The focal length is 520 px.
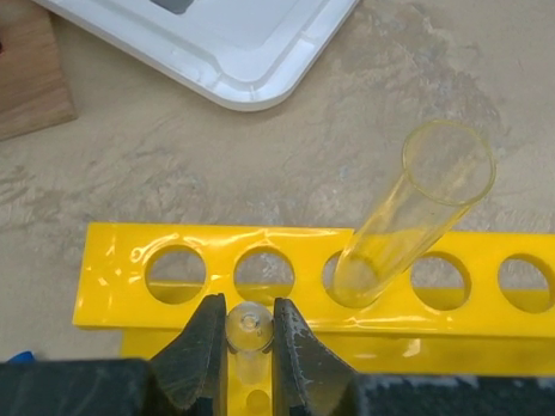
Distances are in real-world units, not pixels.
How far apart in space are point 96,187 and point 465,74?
0.245 meters

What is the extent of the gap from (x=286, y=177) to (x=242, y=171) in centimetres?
2.6

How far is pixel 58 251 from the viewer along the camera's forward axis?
0.282 m

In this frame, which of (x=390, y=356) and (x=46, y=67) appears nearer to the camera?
(x=390, y=356)

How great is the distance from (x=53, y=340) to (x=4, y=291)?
0.039m

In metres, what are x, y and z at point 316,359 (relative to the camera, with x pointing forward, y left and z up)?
(0.094, -0.007, -0.027)

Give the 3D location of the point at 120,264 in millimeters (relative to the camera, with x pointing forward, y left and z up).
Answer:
(186, 57, -20)

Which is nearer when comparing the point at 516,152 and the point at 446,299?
the point at 446,299

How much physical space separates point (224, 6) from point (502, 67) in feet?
0.626

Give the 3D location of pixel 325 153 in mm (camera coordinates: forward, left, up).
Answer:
(313, -29, 33)

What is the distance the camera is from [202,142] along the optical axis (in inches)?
12.29

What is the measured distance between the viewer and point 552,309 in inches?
7.37

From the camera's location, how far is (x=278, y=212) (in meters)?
0.297

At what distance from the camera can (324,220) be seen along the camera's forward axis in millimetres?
296

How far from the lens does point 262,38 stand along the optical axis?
332 mm

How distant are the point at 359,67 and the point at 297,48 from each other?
0.151 ft

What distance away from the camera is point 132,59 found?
1.098 ft

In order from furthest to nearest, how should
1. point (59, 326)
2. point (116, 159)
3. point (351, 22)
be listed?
point (351, 22) > point (116, 159) > point (59, 326)

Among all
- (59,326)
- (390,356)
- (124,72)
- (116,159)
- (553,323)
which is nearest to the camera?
(553,323)

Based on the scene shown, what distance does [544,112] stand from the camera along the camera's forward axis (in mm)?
333

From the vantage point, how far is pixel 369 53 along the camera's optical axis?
0.345 metres

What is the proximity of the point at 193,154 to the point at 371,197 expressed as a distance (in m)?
0.108

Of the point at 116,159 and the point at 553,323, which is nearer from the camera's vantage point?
the point at 553,323
